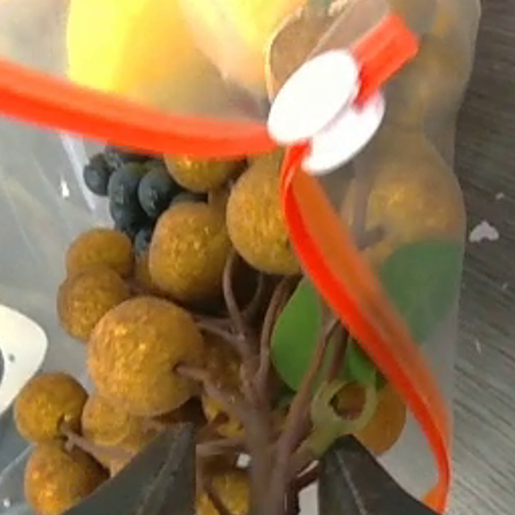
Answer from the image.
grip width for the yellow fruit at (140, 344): 0.025 m
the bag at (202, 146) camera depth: 0.126 m
